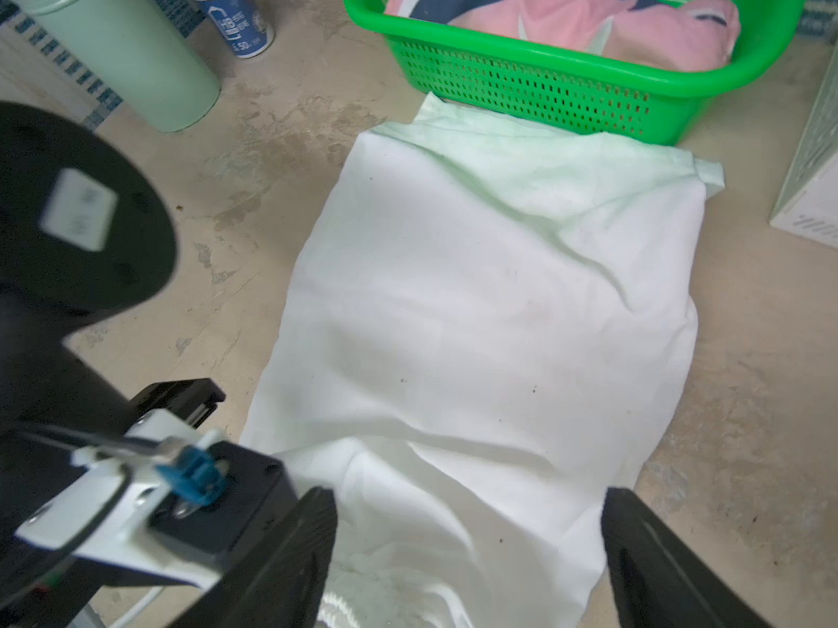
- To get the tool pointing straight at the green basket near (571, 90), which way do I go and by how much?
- Roughly 8.2 centimetres to the right and 10.9 centimetres up.
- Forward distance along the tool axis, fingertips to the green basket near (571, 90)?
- 28.2 centimetres ahead.
